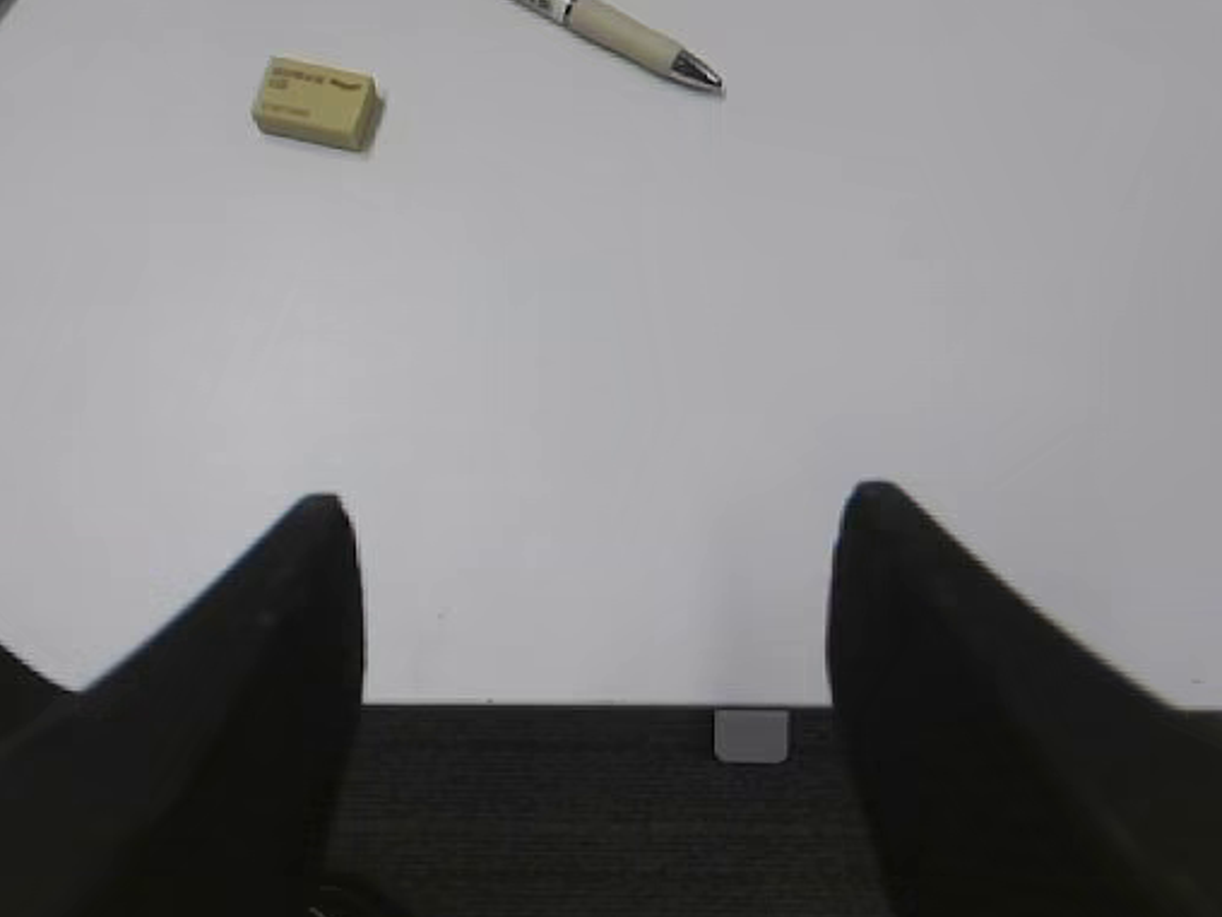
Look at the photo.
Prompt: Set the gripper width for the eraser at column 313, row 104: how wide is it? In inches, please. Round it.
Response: 1 inch

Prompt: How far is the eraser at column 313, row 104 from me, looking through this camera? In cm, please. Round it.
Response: 35 centimeters

